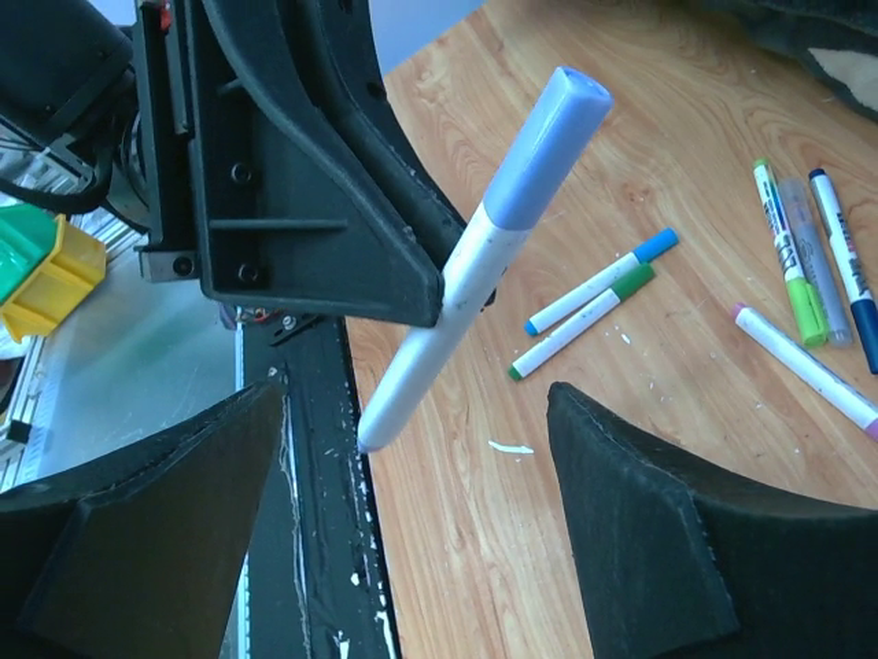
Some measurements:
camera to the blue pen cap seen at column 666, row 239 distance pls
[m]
0.370 m
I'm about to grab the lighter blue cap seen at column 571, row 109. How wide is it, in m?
0.012 m
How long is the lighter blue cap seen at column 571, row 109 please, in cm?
3.1 cm
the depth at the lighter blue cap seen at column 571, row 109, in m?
0.093 m
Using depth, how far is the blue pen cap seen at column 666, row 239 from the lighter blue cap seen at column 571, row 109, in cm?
30.9 cm
